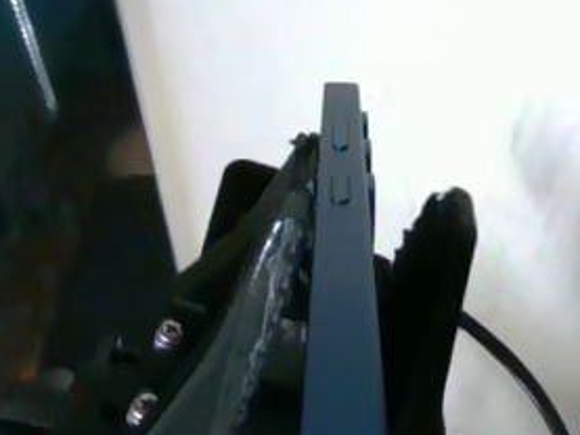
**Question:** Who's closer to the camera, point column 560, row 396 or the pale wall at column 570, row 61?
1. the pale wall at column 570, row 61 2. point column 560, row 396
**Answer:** 1

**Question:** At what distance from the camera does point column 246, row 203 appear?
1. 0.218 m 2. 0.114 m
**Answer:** 1

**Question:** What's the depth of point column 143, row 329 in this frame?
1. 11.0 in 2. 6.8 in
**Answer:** 2

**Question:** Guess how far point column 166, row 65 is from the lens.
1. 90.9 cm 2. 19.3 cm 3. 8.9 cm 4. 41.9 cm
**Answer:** 4

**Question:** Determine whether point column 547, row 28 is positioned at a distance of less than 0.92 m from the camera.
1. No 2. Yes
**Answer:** 2

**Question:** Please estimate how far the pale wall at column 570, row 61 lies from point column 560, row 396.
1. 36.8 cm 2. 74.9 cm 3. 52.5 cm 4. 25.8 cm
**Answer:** 1

